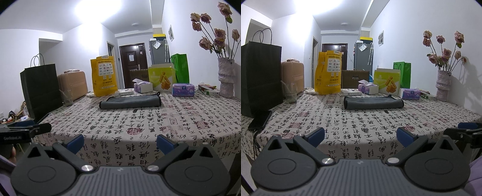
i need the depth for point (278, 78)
Approximately 471 mm
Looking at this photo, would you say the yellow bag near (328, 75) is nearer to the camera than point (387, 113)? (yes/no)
No
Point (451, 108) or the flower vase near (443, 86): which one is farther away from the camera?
The flower vase near (443, 86)
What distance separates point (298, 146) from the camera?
Approximately 72 mm
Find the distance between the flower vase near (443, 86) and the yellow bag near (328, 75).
Approximately 848 mm
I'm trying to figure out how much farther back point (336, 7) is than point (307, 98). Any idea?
Approximately 1613 mm
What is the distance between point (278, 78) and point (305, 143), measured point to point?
Approximately 577 mm
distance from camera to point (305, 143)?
Approximately 76 mm
